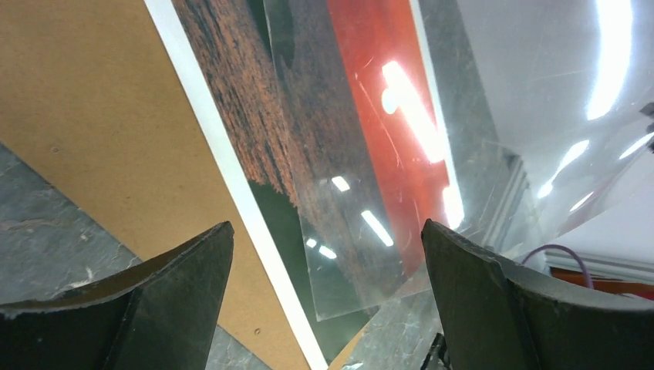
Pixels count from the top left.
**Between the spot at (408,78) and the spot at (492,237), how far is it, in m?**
About 0.335m.

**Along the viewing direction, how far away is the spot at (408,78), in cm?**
Close to 37.7cm.

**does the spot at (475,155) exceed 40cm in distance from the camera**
Yep.

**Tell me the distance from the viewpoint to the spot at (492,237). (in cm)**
56.4cm or so.

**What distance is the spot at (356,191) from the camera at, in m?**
The camera is 0.328m from the spot at (356,191).

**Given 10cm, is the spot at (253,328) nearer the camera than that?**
Nope.

